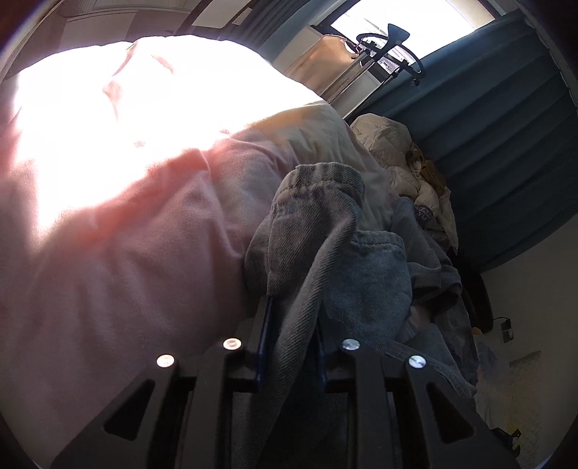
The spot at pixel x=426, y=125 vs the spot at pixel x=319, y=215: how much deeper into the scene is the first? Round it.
Approximately 0.91 meters.

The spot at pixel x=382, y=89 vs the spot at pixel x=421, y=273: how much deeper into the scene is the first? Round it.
Approximately 0.75 meters.

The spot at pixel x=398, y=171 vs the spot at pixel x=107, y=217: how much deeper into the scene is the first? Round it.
Approximately 0.81 meters.

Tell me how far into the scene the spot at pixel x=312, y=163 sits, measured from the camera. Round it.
Approximately 0.25 meters.

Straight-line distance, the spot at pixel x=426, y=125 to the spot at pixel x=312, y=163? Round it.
Approximately 1.31 meters.

